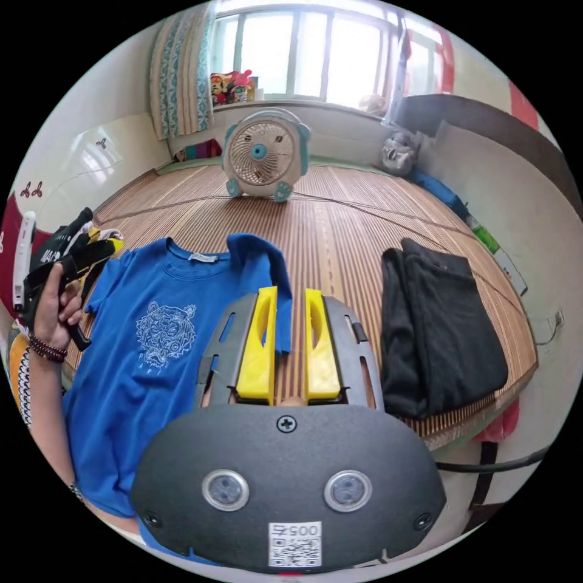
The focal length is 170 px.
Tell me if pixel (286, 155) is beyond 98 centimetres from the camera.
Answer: nope
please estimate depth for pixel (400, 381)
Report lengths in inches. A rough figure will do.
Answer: approx. 8 inches
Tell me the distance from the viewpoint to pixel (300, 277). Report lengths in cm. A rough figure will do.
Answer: approx. 36 centimetres
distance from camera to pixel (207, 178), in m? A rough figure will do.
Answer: approx. 0.78 metres
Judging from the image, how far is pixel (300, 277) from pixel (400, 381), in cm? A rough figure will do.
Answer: approx. 27 centimetres
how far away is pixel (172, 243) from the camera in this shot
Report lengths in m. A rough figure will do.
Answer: approx. 0.37 metres
